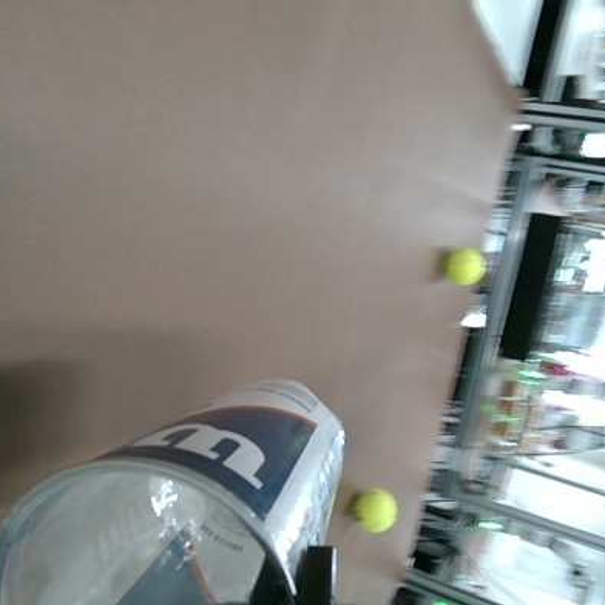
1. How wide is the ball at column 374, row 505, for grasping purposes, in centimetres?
7.1 cm
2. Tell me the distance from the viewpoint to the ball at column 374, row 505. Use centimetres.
93.8 cm
